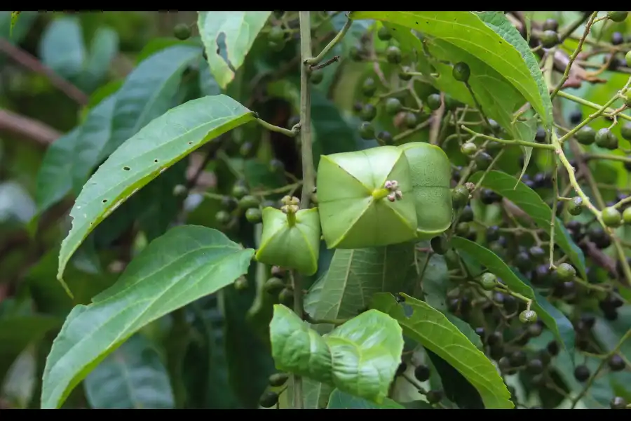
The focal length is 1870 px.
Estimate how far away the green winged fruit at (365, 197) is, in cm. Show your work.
Opposite edges: (366, 149), (366, 247)
True span ≈ 3.8 cm
Apparent span = 247 - 149 = 98 px
Depth = focal length * true span / apparent span = 1870 * 3.8 / 98 = 72.5 cm
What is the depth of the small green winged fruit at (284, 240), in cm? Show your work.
Opposite edges: (288, 195), (288, 270)
True span ≈ 2.9 cm
Apparent span = 270 - 195 = 75 px
Depth = focal length * true span / apparent span = 1870 * 2.9 / 75 = 72.3 cm
